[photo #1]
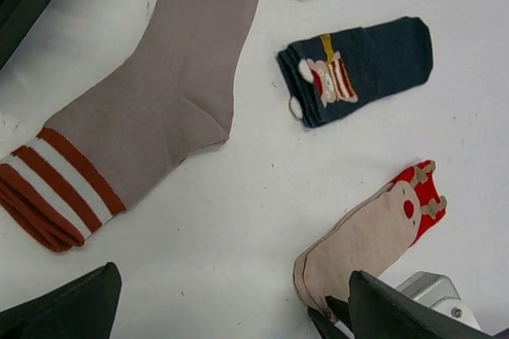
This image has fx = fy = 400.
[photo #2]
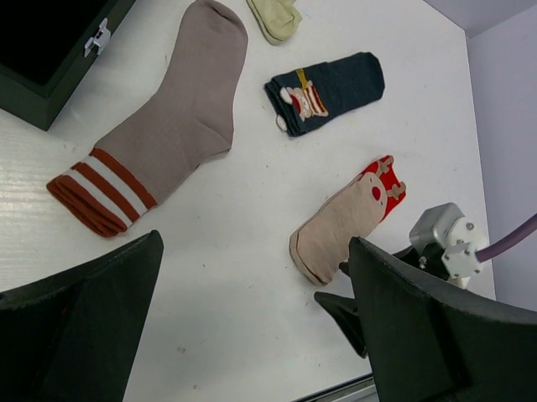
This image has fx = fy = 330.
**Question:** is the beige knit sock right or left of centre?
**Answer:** left

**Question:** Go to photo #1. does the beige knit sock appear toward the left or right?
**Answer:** right

